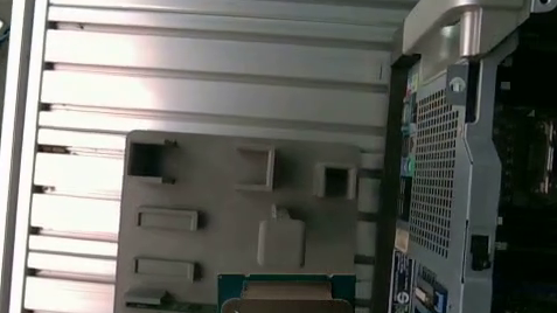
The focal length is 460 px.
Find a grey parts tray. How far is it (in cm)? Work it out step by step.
Position in the image: (214, 203)
Endpoints: (119, 240), (352, 256)
Size in pixels = √((352 − 119)² + (256 − 240)²) = 234 px
Actual size ≈ 21.5 cm
Depth = focal length × actual size ÷ size in pixels = 460 × 21.5 ÷ 234 = 42.3 cm
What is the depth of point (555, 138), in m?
0.398
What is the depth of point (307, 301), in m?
0.144
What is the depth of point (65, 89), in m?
0.441
